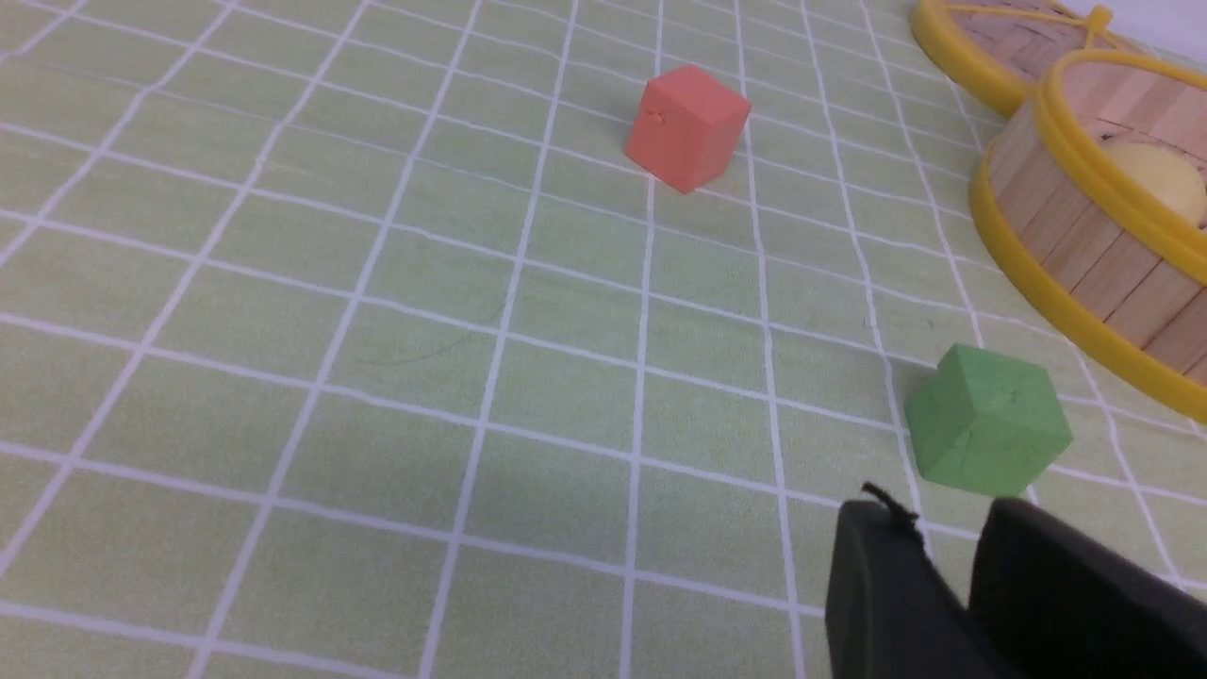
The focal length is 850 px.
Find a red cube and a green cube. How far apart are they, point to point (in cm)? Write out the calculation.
Red cube: at (693, 114), depth ≈ 34.9 cm
Green cube: at (991, 435), depth ≈ 27.6 cm
Difference in the image plane ≈ 15.2 cm
Depth difference = 34.9 - 27.6 = 7.3 cm
Distance = sqrt(difference in the image plane^2 + depth difference^2) = sqrt(15.2^2 + 7.3^2) = 16.9 cm
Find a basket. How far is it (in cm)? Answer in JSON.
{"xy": [1099, 256], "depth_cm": 36.2}
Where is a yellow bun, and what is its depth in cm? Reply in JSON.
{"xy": [1154, 166], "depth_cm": 37.5}
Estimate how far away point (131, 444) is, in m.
0.220
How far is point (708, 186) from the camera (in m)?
0.383
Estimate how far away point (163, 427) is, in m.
0.226
